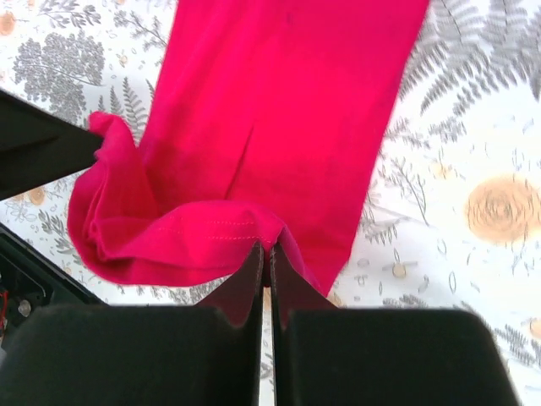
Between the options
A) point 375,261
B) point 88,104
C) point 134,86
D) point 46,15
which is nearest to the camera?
point 375,261

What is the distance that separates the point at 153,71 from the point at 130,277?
224 mm

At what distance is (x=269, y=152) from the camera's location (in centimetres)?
27.0

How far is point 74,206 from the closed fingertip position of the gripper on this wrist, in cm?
12.1

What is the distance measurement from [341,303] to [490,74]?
189 mm

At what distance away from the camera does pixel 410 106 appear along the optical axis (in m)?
0.236

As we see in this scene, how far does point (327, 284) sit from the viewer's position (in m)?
0.252

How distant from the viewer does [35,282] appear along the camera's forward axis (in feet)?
1.272

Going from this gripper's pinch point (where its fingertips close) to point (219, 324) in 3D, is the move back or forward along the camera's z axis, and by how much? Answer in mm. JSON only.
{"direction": "back", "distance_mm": 109}

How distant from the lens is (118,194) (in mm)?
199

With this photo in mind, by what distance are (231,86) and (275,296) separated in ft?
0.757

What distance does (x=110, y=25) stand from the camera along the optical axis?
0.345m

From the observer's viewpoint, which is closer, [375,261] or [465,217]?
[465,217]

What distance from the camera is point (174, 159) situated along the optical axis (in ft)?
0.982

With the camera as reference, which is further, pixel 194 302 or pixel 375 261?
pixel 194 302

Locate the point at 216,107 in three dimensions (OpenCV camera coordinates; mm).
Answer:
(-46, -85, 284)

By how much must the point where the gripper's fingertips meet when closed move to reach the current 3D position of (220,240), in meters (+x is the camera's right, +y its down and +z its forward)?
(-0.023, -0.003, 0.012)

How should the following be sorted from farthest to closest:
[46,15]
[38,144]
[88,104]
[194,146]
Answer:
[46,15] > [88,104] > [194,146] > [38,144]

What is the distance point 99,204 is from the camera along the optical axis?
0.185 m

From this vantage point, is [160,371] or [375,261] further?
[375,261]

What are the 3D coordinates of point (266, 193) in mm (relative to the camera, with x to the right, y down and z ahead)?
(-3, -11, 272)

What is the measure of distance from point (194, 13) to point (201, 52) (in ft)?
0.147

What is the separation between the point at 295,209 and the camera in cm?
26.3

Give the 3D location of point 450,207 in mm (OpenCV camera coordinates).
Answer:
(123, 1, 226)

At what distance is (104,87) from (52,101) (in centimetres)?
8.2

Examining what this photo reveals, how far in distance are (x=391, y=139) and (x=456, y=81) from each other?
56 mm

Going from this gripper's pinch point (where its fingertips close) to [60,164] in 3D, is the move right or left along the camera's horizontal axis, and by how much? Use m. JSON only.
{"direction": "left", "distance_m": 0.123}
